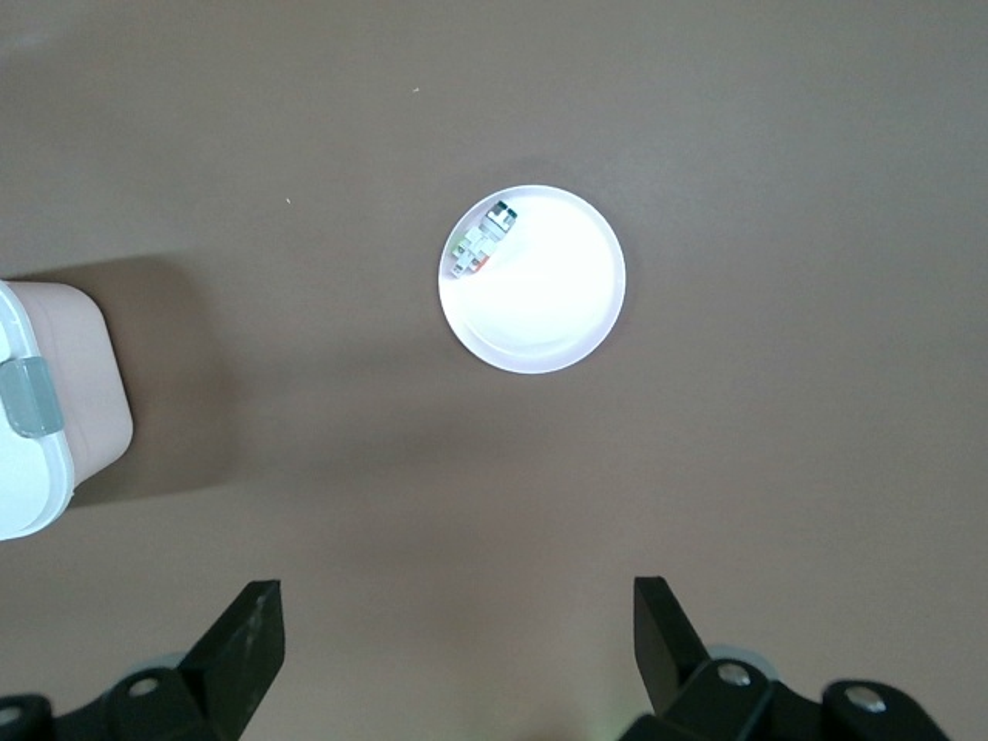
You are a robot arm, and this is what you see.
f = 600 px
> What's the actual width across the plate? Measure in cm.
That'd be about 18.3 centimeters.
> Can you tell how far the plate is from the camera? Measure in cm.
The plate sits about 60.6 centimeters away.
